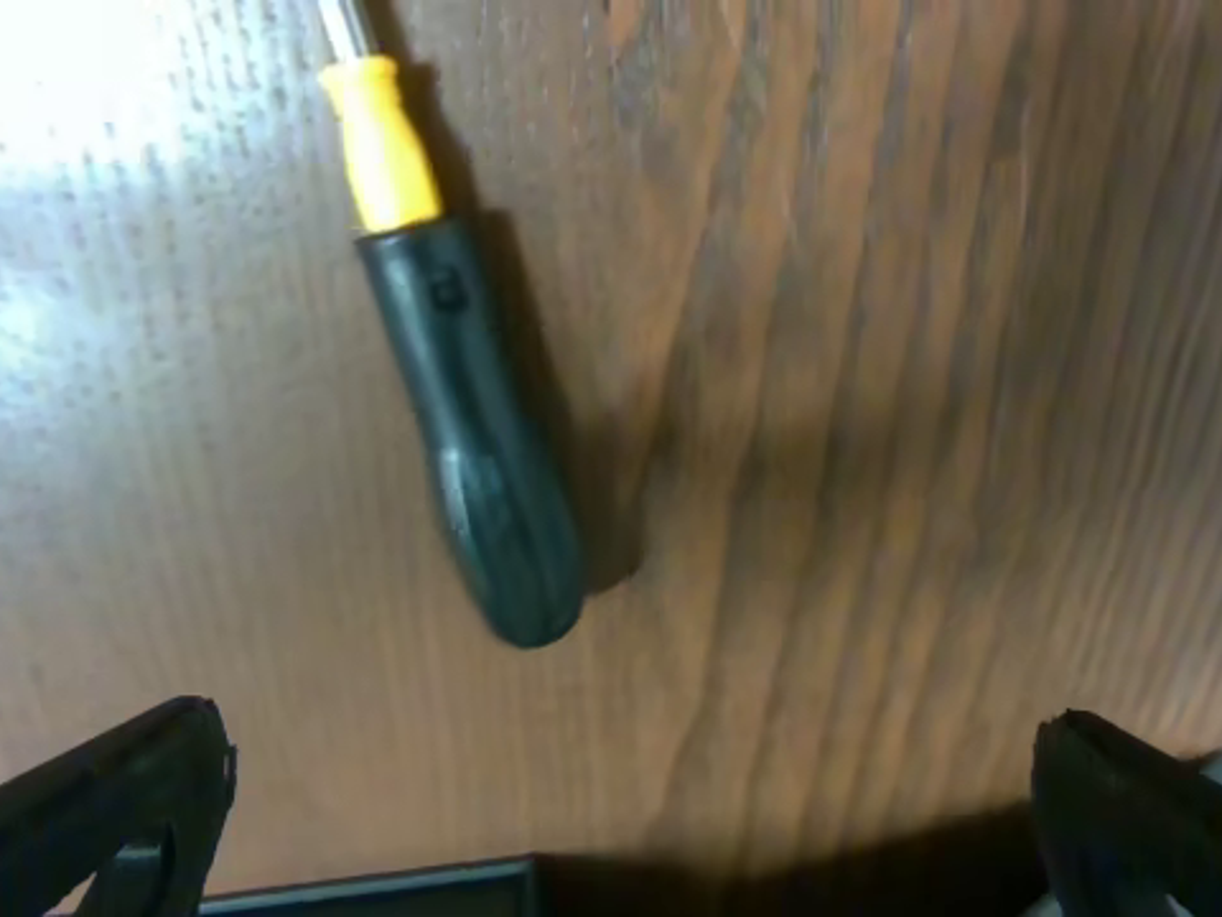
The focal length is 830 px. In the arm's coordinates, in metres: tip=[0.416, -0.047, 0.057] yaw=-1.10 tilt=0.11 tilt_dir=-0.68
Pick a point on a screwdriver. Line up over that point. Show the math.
Screwdriver: pixel (502, 495)
Where the gripper would land: (595, 494)
Error right in the image ~ -0.016 m
Error up in the image ~ 0.008 m
Image right, in the arm's axes = (cos(yaw), sin(yaw)) = (cos(-1.10), sin(-1.10)) = (0.454, -0.891)
Image up, in the arm's axes = (-sin(yaw), cos(yaw)) = (0.891, 0.454)
Move = error right * image right + error up * image up = -0.016 * (0.454, -0.891) + 0.008 * (0.891, 0.454) = (0.000, 0.018) m
Target = tip + move = (0.416, -0.047) + (0.000, 0.018) = (0.416, -0.029) m
Distance to move = sqrt(0.000**2 + 0.018**2) = 0.018 m
Lined up already (within 0.02 m)? 0.018 < 0.02, so yes
